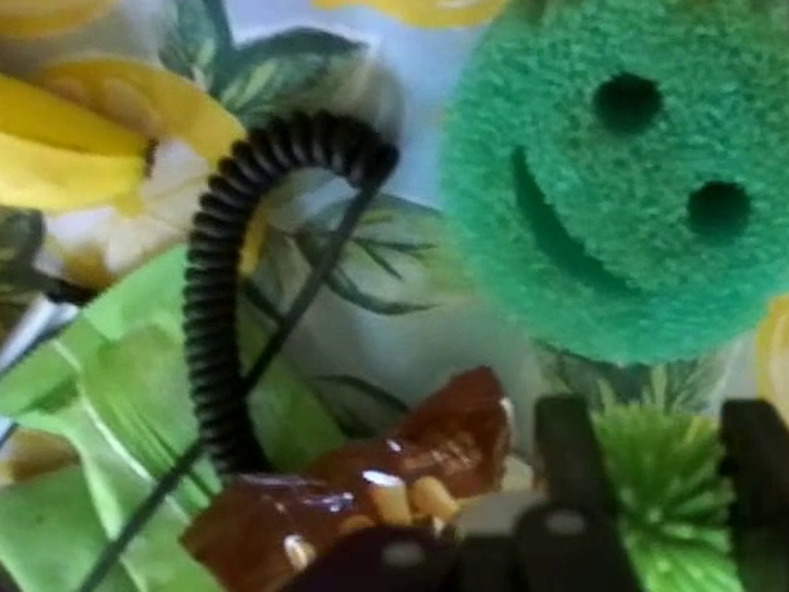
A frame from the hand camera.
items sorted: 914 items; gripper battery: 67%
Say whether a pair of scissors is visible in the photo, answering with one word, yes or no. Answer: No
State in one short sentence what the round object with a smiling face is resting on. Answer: The round smiling sponge is resting on a surface with a lemon and leaf pattern.
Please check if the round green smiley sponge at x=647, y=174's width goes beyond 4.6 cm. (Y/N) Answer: Y
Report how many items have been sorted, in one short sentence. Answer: 914 items have been sorted.
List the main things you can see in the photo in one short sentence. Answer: There is a green smiley sponge, a black coiled cord, a shiny brown wrapper, something green and bristly, a yellow object and some light green material on a patterned surface.
